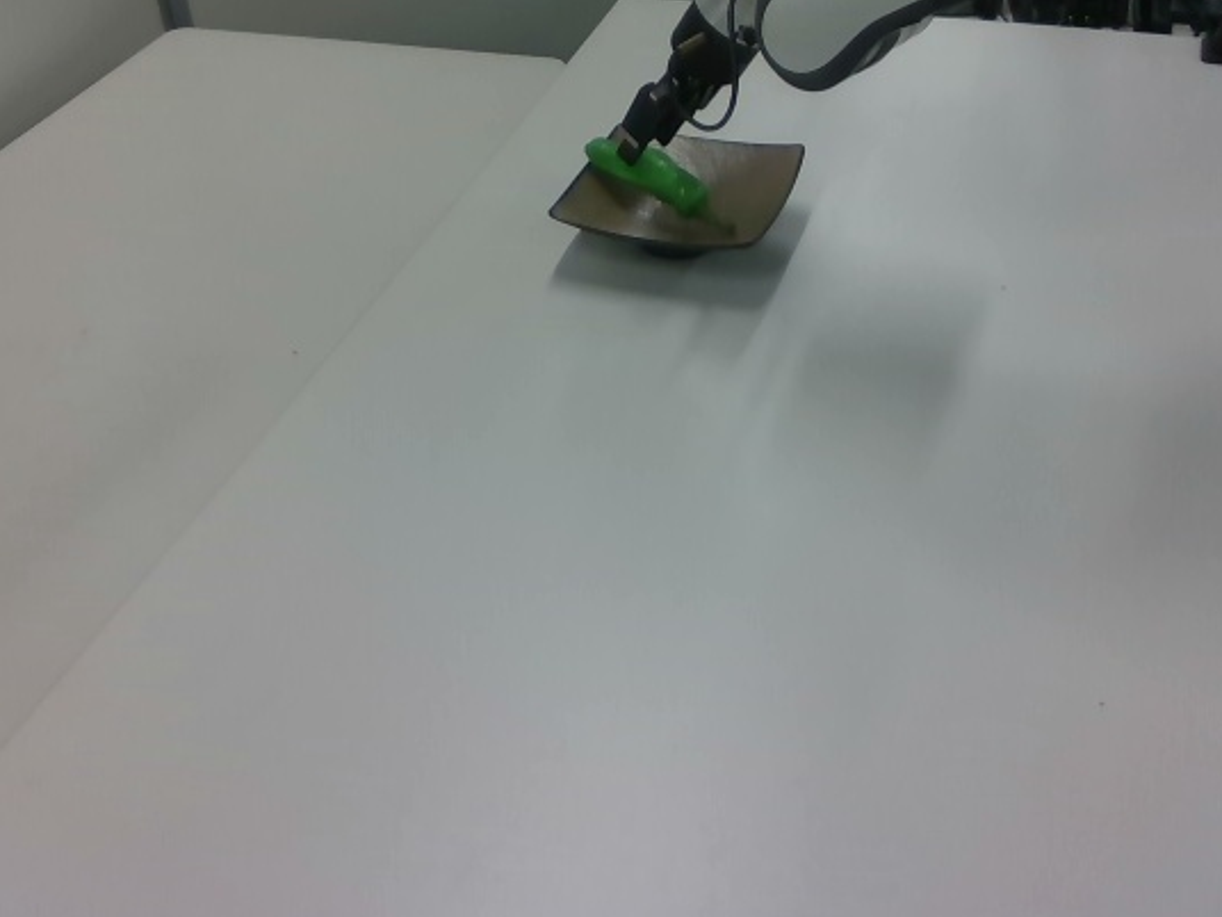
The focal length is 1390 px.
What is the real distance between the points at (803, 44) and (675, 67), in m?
0.213
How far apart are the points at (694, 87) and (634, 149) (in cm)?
8.6
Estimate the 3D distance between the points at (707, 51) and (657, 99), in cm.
6.1
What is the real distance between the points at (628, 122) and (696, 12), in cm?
12.0
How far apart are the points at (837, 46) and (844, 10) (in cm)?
2.8
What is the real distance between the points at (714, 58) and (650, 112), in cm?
7.6
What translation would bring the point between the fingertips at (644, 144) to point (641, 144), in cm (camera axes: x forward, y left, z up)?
-4.1, 0.5, -0.7
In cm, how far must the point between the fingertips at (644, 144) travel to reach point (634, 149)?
4.3
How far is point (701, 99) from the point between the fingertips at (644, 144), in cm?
7.9
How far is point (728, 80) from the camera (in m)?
1.263
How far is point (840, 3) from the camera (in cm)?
104.3
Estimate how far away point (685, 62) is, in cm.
125.4
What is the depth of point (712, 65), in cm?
124.3
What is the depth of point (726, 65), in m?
1.244
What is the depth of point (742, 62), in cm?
124.6
